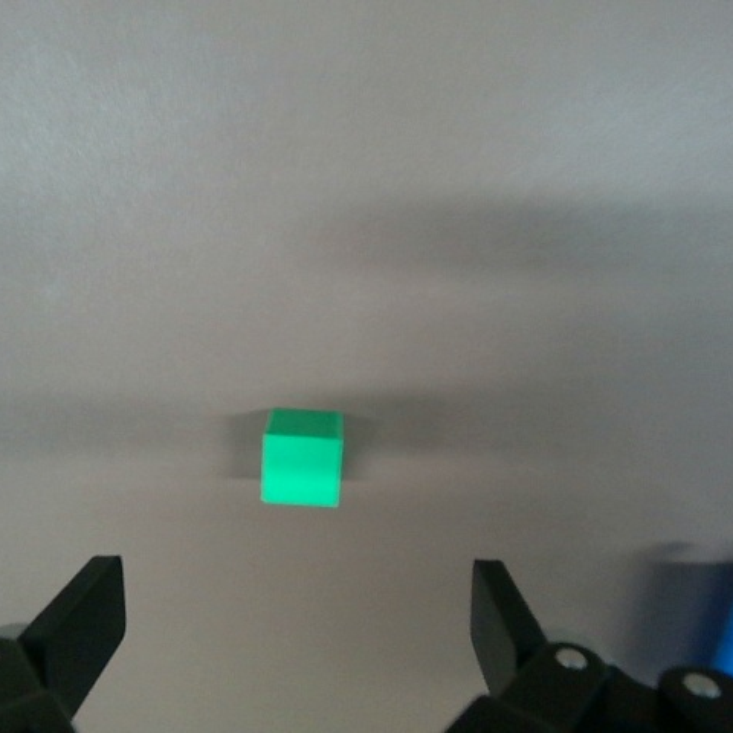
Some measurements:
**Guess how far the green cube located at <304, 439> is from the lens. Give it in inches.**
roughly 10.1 inches

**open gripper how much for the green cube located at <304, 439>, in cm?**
roughly 3.4 centimetres

